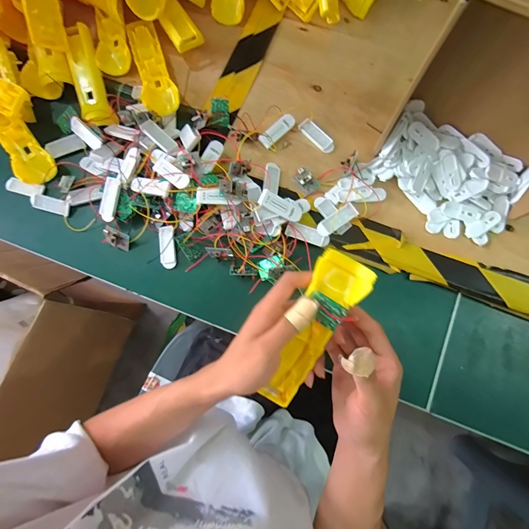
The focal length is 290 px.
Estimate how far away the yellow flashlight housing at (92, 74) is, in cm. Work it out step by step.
Opposite edges: (70, 27), (102, 125)
True span ≈ 15.4 cm
Apparent span = √((102 - 70)² + (125 - 27)²) = 103 px
Depth = focal length · true span / apparent span = 290 · 15.4 / 103 = 43.4 cm
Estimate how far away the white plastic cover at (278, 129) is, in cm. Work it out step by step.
Opposite edges: (261, 144), (293, 116)
True span ≈ 6.0 cm
Apparent span = √((293 - 261)² + (144 - 116)²) = 43 px
Depth = focal length · true span / apparent span = 290 · 6.0 / 43 = 40.5 cm
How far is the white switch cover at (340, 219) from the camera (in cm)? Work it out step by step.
Opposite edges: (318, 233), (355, 207)
True span ≈ 5.9 cm
Apparent span = √((355 - 318)² + (233 - 207)²) = 45 px
Depth = focal length · true span / apparent span = 290 · 5.9 / 45 = 38.0 cm
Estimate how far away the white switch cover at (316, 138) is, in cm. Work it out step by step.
Opposite edges: (302, 122), (332, 151)
True span ≈ 6.0 cm
Apparent span = √((332 - 302)² + (151 - 122)²) = 42 px
Depth = focal length · true span / apparent span = 290 · 6.0 / 42 = 41.4 cm
